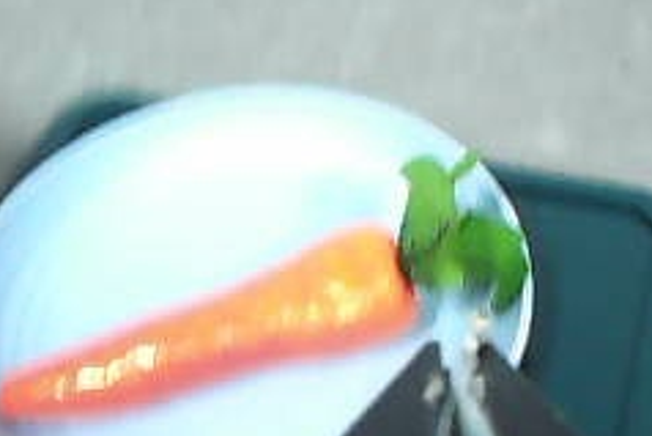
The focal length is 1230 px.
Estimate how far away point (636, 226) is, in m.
0.48
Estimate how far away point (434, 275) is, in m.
0.43
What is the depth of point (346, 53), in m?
0.56
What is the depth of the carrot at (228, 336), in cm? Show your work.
Actual size ≈ 13.6 cm
Endpoints: (9, 419), (401, 271)
Size in the image = sqrt((401 - 9)^2 + (419 - 271)^2) = 419 px
Depth = focal length * actual size / size in the image = 1230 * 13.6 / 419 = 39.9 cm
